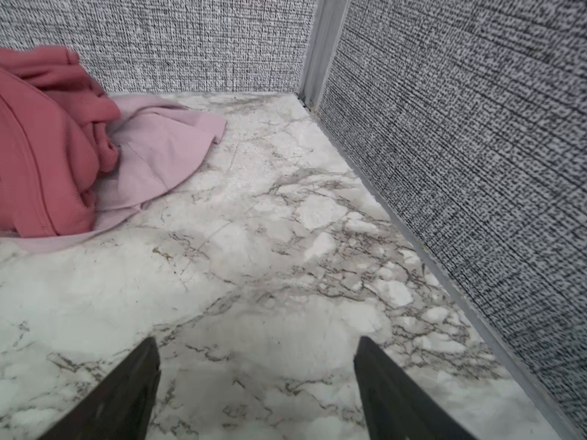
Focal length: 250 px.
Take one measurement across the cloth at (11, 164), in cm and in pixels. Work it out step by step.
Real size ~ 13.0 cm
Opposite edges: (5, 230), (22, 52)
Size in the image = sqrt((22 - 5)**2 + (230 - 52)**2) = 179 px
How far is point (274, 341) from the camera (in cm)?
16.9
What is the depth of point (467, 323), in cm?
19.6
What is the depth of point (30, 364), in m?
0.143
